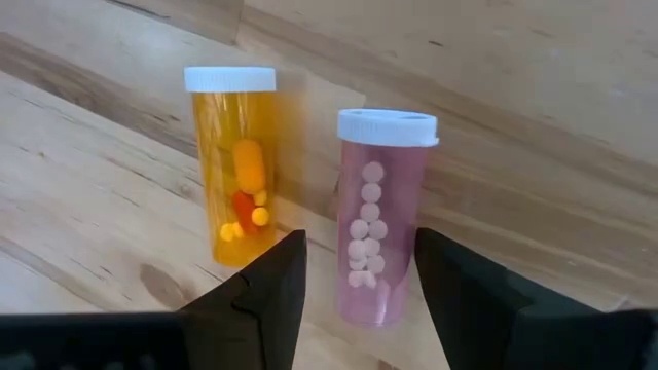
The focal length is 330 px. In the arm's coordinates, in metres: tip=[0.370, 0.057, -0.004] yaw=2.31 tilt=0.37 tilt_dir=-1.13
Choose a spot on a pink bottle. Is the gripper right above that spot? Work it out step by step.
Pink bottle: pixel (389, 138)
Spot straight below the gripper: (368, 241)
Error right in the image ≈ 0.008 m
Error up in the image ≈ 0.036 m
Image right, in the arm's axes = (cos(yaw), sin(yaw)) = (cos(2.31), sin(2.31)) = (-0.674, 0.739)
Image up, in the arm's axes = (-sin(yaw), cos(yaw)) = (-0.739, -0.674)
Move = error right · image right + error up · image up = 0.008 · (-0.674, 0.739) + 0.036 · (-0.739, -0.674) = (-0.032, -0.018) m
Target = tip + move = (0.370, 0.057) + (-0.032, -0.018) = (0.338, 0.039) m
Length of the move = √((-0.032)² + (-0.018)²) = 0.037 m
Lined up (within 0.02 m)? 0.037 ≥ 0.02, so no
